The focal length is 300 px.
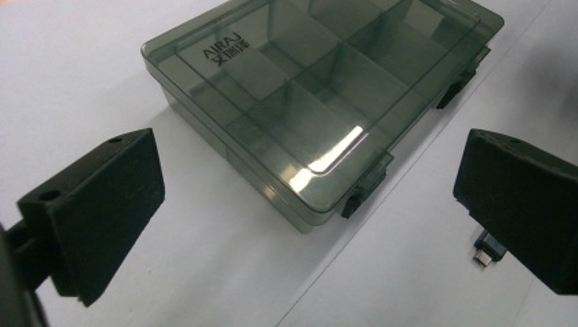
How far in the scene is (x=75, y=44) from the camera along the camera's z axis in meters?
0.215

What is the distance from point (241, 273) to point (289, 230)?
3.4 cm

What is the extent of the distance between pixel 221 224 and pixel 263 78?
0.279 ft

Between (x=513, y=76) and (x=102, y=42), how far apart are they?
0.332 m

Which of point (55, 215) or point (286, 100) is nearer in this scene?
point (55, 215)

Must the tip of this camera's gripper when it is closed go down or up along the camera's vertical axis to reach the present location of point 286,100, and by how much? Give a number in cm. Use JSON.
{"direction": "up", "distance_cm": 3.0}

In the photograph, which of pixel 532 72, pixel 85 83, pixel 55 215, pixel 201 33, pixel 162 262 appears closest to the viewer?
pixel 55 215

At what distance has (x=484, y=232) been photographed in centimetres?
17.7

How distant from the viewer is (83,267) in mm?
60

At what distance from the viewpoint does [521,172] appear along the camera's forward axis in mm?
69

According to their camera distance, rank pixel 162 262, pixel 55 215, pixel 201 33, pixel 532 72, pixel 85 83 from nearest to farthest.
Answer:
pixel 55 215
pixel 162 262
pixel 201 33
pixel 85 83
pixel 532 72

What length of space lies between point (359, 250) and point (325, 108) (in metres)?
0.082

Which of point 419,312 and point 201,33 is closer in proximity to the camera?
point 419,312

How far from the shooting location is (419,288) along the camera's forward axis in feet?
0.530

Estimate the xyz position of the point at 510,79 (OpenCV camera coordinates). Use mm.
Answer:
(188, -71, 249)

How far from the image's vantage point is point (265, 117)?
0.500 ft

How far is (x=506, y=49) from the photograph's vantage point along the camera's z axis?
0.268 meters

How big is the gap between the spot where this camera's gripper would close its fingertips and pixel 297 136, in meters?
0.042

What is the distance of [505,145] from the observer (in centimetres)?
7.5

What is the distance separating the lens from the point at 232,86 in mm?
160

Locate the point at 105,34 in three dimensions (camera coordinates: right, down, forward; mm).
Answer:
(-139, -98, 222)

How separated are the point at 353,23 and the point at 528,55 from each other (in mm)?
185

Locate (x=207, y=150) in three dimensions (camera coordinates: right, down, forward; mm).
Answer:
(-52, -8, 188)

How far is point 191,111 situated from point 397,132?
0.110 metres

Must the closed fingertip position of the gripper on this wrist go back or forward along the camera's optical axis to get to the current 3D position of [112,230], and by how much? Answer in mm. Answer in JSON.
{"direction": "back", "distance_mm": 39}

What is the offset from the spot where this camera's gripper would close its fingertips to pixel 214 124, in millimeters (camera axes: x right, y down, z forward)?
(-42, -15, 40)

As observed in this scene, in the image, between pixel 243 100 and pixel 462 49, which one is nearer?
pixel 243 100
